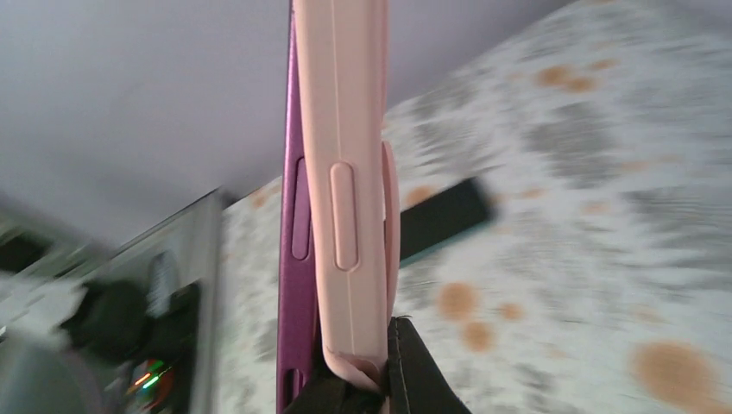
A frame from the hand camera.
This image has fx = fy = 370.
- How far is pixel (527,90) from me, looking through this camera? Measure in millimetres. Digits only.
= 489
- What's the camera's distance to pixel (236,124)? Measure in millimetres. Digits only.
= 635
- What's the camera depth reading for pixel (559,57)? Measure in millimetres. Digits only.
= 494
